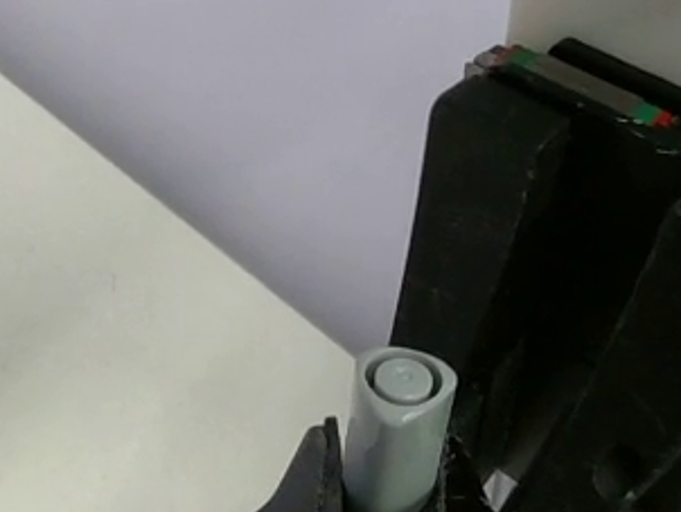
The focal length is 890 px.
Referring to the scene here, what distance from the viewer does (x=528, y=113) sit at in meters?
0.137

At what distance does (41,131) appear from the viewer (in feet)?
2.598

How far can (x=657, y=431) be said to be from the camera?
12.8 centimetres

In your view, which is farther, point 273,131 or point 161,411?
point 273,131

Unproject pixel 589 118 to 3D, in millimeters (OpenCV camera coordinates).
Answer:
(38, -21, 135)

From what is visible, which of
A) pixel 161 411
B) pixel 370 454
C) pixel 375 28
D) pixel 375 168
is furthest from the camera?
pixel 375 168

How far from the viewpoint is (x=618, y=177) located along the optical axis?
5.37 inches

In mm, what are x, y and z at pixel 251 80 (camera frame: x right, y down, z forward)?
(-75, -150, 798)

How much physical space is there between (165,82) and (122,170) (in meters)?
0.102

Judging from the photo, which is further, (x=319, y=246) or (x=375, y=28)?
(x=319, y=246)

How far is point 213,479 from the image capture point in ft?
2.125

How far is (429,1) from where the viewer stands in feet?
2.378

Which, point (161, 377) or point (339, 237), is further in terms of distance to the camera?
point (339, 237)

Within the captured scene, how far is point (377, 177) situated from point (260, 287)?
0.149 m

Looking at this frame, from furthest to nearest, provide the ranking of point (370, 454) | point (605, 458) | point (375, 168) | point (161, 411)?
point (375, 168) → point (161, 411) → point (605, 458) → point (370, 454)

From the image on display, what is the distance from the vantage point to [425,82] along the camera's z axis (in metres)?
0.756

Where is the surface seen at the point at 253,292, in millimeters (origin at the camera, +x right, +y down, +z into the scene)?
(-77, 35, 820)

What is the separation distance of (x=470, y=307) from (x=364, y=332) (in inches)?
29.18

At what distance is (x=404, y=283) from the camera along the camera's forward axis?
15.5 cm

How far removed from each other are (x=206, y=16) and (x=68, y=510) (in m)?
0.427

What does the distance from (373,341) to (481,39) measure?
0.317 m

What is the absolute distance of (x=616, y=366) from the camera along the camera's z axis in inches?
5.13

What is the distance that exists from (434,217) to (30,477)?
488mm
